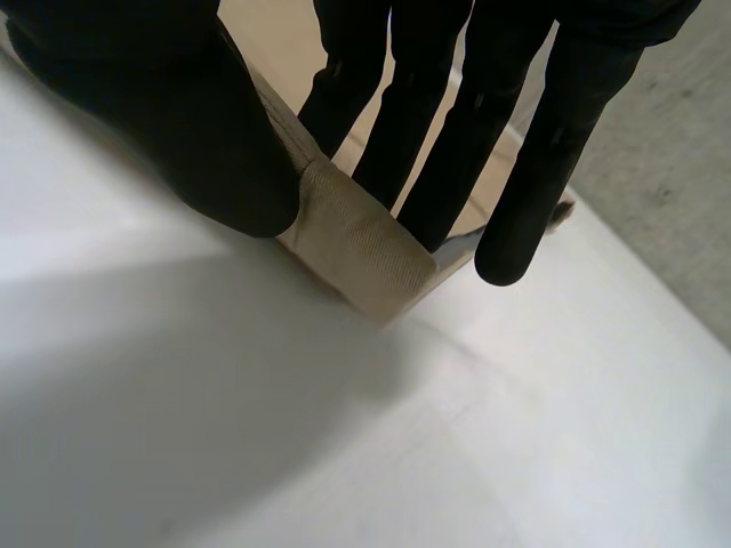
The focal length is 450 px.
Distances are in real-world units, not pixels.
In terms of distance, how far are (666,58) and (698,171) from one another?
0.144m

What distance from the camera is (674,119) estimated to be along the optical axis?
55.0 cm

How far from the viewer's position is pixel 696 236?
55.4 cm

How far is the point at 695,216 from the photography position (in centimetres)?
55.1

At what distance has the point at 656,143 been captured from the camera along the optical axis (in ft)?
1.854

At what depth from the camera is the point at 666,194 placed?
1.858 ft

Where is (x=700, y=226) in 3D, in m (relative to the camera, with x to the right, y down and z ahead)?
(0.418, -0.054, 0.549)

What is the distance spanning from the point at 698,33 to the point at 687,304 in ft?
1.069

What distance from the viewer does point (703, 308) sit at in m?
0.561

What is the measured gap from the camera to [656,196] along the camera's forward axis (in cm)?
57.4

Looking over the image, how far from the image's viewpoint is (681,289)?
57.2cm

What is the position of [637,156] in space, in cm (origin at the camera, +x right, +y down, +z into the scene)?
(35.9, -14.7, 58.0)

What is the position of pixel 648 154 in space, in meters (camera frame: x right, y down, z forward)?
(0.368, -0.148, 0.572)

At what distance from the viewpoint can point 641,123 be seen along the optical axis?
0.572 metres
